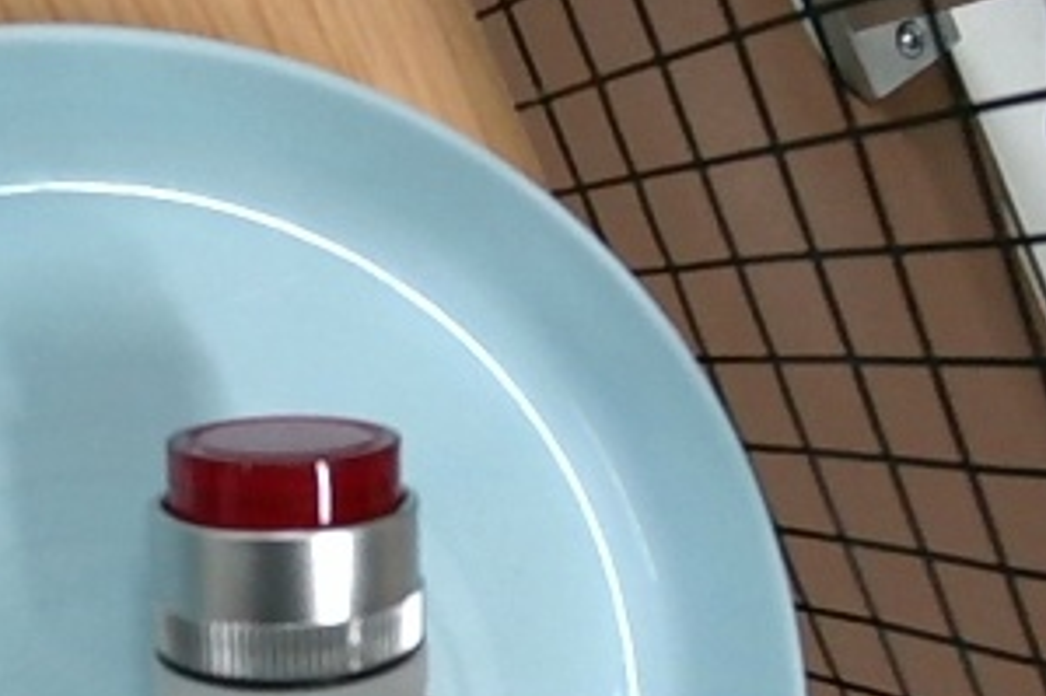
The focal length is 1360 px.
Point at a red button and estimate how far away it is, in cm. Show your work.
Pixel: (246, 473)
Edges: (169, 473), (400, 473)
Apparent span = 400 − 169 = 231 px
True span ≈ 2.3 cm
Depth = focal length × true span ÷ apparent span = 1360 × 2.3 ÷ 231 = 13.5 cm
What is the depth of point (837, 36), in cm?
40.2
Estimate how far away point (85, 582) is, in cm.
16.2
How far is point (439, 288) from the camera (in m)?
0.17
